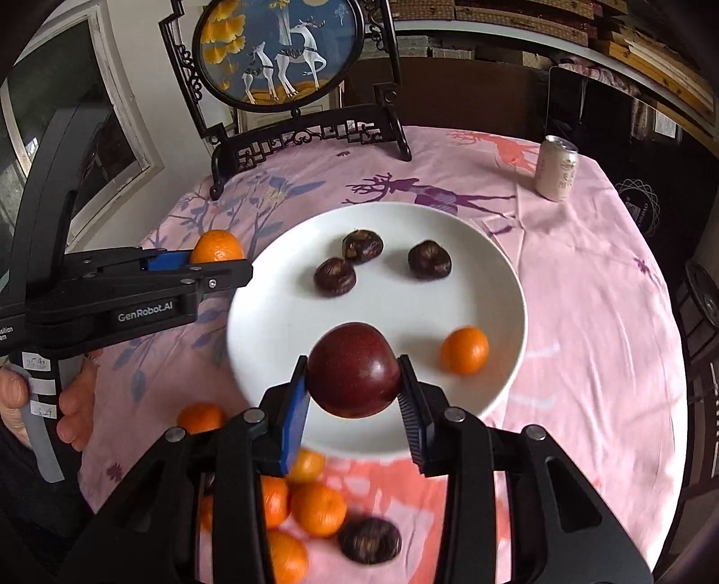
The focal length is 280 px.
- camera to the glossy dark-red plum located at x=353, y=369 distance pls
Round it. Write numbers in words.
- Four inches.
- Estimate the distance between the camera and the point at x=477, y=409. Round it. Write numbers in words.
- Six inches.
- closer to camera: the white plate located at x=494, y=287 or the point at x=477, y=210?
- The white plate located at x=494, y=287.
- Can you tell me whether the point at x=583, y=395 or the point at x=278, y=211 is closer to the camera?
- The point at x=583, y=395.
